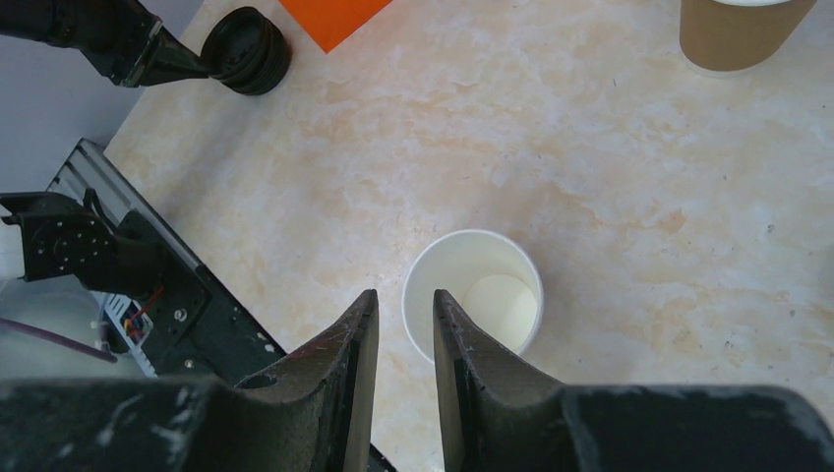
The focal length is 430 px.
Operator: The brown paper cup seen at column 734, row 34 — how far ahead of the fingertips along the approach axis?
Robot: Approx. 7.5 in
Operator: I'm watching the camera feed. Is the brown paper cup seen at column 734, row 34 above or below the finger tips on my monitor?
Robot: Above
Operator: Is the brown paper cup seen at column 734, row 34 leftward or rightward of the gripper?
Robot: Right
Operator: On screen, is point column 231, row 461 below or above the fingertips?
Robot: Below
